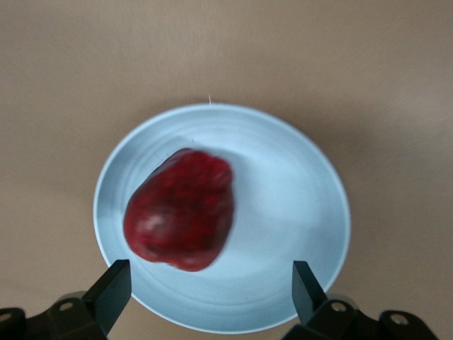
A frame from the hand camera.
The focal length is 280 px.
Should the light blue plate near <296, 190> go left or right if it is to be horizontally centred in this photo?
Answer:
Left
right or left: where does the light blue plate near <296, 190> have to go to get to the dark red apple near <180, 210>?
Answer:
Left
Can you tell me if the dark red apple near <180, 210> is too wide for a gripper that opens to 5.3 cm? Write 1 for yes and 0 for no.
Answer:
1
